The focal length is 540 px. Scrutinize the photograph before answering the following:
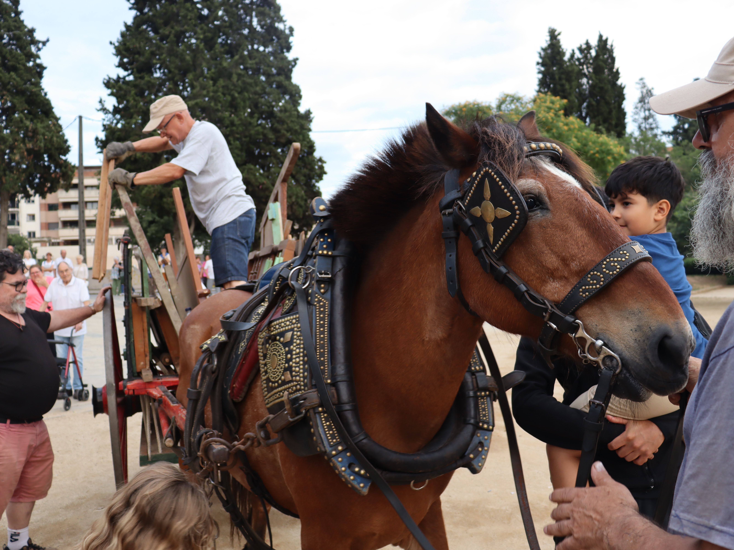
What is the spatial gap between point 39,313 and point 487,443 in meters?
3.65

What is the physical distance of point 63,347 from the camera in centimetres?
798

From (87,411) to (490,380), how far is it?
6863mm

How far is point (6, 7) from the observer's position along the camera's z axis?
2724 cm

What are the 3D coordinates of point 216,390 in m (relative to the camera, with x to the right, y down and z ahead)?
(-0.67, 0.52, 2.42)

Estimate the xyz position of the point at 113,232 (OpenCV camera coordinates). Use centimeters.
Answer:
(-3291, -548, 6994)

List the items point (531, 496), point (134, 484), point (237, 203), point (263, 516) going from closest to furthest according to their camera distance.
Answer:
point (134, 484) < point (263, 516) < point (237, 203) < point (531, 496)

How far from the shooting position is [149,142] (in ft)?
12.5

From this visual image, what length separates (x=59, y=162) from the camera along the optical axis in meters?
27.9

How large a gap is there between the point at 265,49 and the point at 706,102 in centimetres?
3088

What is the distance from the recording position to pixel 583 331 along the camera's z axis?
1.33 meters

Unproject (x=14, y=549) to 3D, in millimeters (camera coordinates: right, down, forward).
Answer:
(-2317, 1803, 3538)

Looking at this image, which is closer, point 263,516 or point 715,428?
point 715,428

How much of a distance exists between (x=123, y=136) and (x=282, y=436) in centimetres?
2580

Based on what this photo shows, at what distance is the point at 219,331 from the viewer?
2.72 meters

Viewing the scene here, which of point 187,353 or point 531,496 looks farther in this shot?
point 531,496

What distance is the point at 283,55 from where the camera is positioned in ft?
94.3

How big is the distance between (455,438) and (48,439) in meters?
3.03

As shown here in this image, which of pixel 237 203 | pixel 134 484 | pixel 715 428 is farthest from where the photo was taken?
pixel 237 203

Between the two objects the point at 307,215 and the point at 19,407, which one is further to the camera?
the point at 307,215

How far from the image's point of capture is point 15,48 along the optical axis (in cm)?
2746

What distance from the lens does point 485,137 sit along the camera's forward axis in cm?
160

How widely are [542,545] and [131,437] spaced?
508cm
